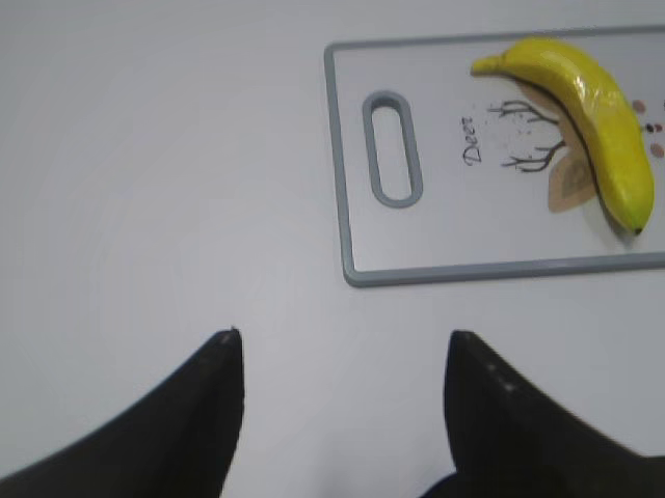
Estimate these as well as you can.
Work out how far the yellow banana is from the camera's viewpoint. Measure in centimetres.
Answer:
38.0 cm
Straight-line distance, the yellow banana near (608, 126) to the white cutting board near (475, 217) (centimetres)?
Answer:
11.8 cm
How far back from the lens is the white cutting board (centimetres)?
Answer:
38.4 cm
